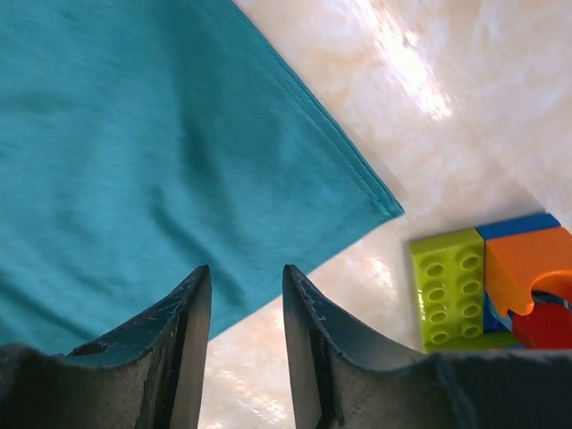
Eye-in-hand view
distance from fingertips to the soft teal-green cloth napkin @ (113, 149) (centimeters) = 8
